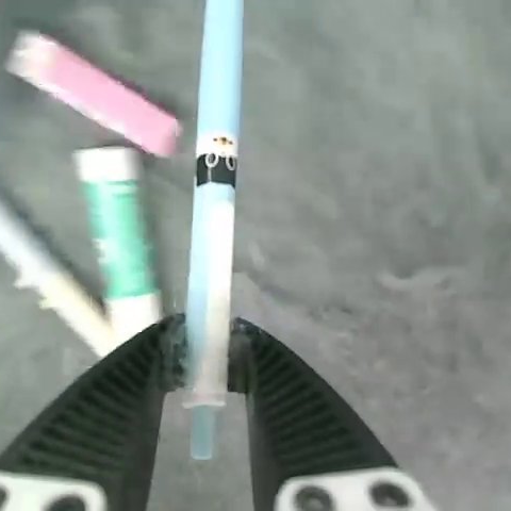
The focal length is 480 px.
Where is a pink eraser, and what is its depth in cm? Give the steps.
Location: (95, 94)
Opposite edges: (13, 45), (176, 140)
Apparent size = sqrt((176 - 13)**2 + (140 - 45)**2) = 189 px
True size ~ 7.2 cm
Distance = focal length * true size / apparent size = 480 * 7.2 / 189 = 18.3 cm
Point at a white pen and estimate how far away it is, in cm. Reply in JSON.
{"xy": [13, 241], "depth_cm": 20.3}
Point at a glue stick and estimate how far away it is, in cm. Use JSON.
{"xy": [121, 241], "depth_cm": 19.6}
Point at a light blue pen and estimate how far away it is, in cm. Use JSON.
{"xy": [217, 181], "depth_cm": 13.1}
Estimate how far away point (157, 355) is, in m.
0.114
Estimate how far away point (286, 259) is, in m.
0.214
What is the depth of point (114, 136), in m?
0.199
